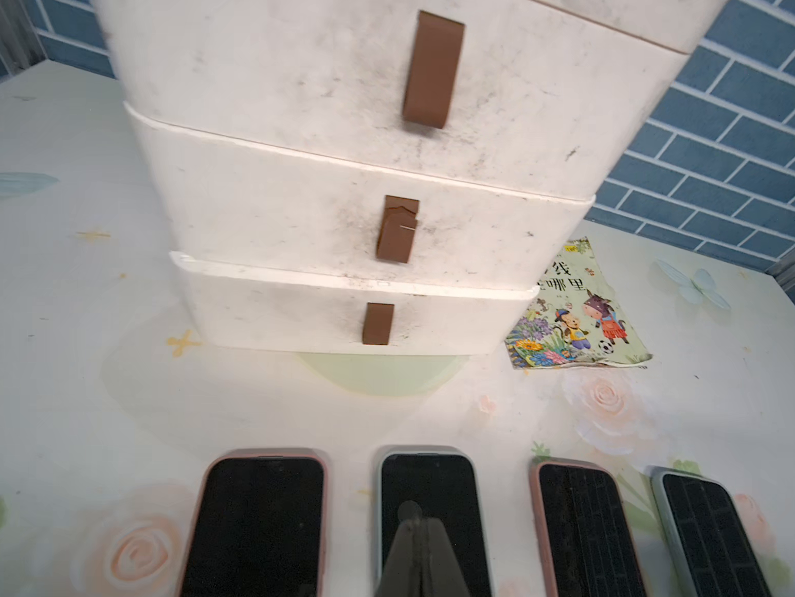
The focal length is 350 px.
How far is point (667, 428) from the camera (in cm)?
34.6
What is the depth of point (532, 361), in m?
0.341
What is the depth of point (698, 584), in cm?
25.5
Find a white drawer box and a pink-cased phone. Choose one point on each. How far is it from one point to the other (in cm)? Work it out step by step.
White drawer box: pixel (254, 307), depth: about 24.2 cm
Pink-cased phone: pixel (248, 453), depth: about 23.0 cm
Difference across the image: about 9.1 cm
Depth difference = 24.2 - 23.0 = 1.2 cm
Straight-line distance = sqrt(difference across the image^2 + depth difference^2) = sqrt(9.1^2 + 1.2^2) = 9.2 cm
